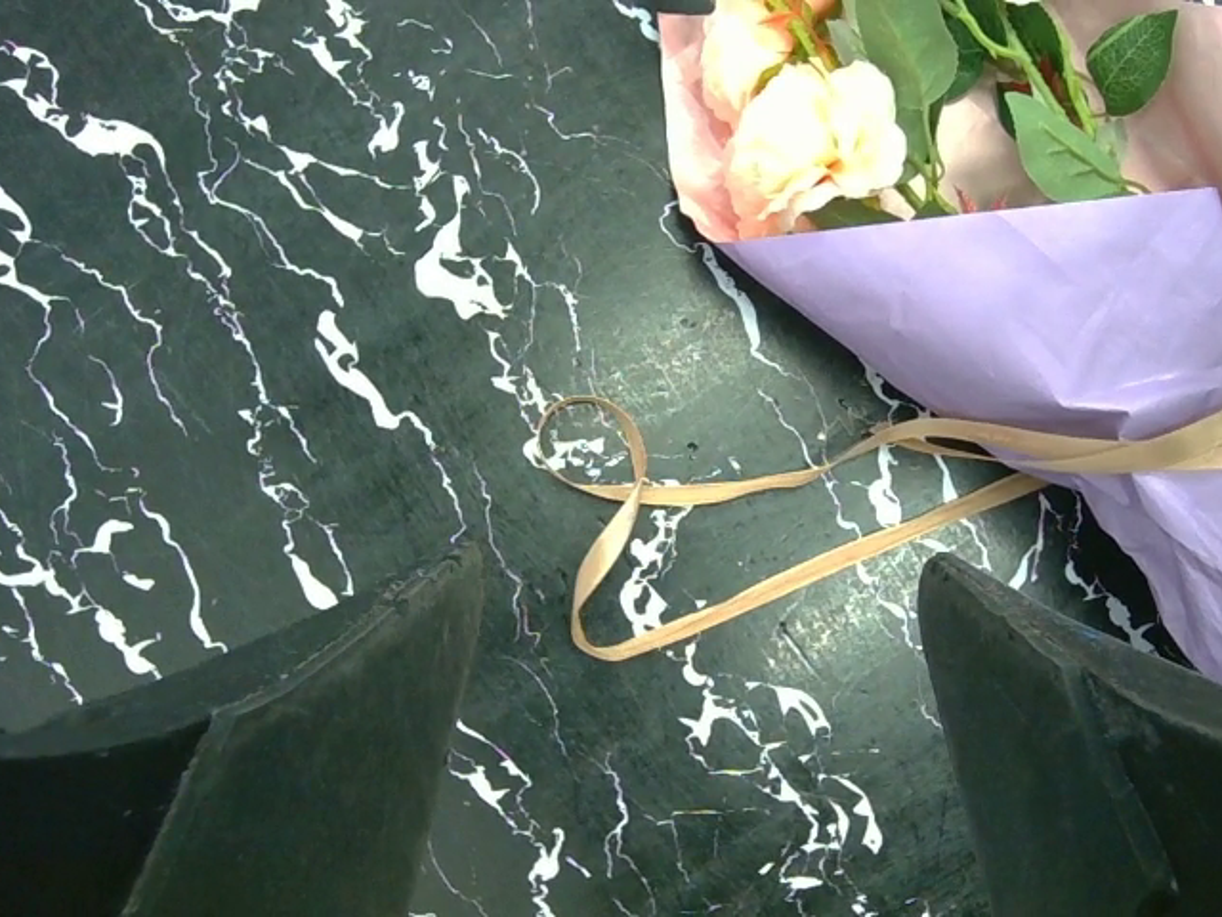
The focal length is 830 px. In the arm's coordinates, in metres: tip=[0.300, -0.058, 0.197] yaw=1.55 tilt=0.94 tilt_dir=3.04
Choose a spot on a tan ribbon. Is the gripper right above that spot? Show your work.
Tan ribbon: at (1215, 444)
Spot straight below the gripper: (650, 539)
Offset right in the picture ≈ 0.176 m
Offset up in the picture ≈ 0.033 m
Picture right, in the arm's axes = (cos(yaw), sin(yaw)) = (cos(1.55), sin(1.55)) = (0.021, 1.000)
Picture up, in the arm's axes = (-sin(yaw), cos(yaw)) = (-1.000, 0.021)
Move = offset right × picture right + offset up × picture up = 0.176 × (0.021, 1.000) + 0.033 × (-1.000, 0.021) = (-0.029, 0.177) m
Target = tip + move = (0.300, -0.058) + (-0.029, 0.177) = (0.271, 0.119) m
Length of the move = √((-0.029)² + 0.177²) = 0.179 m
Lined up (within 0.02 m)? 0.179 ≥ 0.02, so no
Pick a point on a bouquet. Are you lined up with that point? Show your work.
Bouquet: at (1024, 182)
Spot straight below the gripper: (650, 539)
Offset right in the picture ≈ 0.147 m
Offset up in the picture ≈ 0.143 m
Picture right, in the arm's axes = (cos(yaw), sin(yaw)) = (cos(1.55), sin(1.55)) = (0.021, 1.000)
Picture up, in the arm's axes = (-sin(yaw), cos(yaw)) = (-1.000, 0.021)
Move = offset right × picture right + offset up × picture up = 0.147 × (0.021, 1.000) + 0.143 × (-1.000, 0.021) = (-0.140, 0.150) m
Target = tip + move = (0.300, -0.058) + (-0.140, 0.150) = (0.160, 0.092) m
Length of the move = √((-0.140)² + 0.150²) = 0.205 m
Lined up (within 0.02 m)? 0.205 ≥ 0.02, so no
